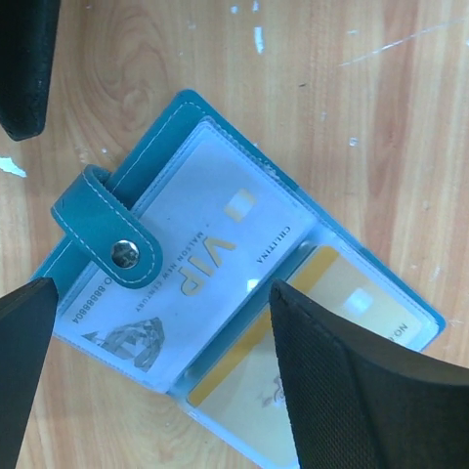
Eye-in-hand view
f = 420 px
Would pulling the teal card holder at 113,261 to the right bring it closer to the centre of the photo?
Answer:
yes
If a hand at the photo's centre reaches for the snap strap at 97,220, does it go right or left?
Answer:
left
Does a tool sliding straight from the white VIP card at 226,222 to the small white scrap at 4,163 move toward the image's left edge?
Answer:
yes
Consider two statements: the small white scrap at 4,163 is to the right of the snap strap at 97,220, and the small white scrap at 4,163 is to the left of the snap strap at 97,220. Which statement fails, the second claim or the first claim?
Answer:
the first claim
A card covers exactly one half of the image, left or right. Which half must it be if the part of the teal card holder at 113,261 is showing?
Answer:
right
